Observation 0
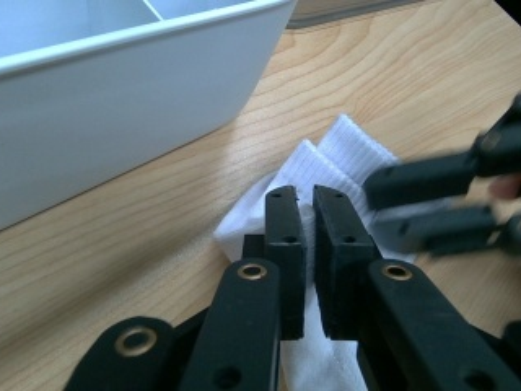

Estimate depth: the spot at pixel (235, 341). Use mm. 57
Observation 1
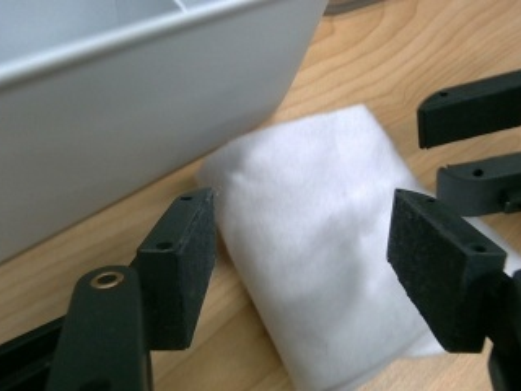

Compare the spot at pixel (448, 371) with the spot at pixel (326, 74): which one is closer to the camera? spot at pixel (448, 371)
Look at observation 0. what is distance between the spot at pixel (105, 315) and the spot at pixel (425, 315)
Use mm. 150
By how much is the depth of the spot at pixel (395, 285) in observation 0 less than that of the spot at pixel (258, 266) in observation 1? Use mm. 125
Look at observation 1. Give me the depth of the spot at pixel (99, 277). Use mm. 70
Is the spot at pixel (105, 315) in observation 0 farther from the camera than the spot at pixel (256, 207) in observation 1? No
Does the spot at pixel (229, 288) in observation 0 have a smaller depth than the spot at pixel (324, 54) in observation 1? Yes
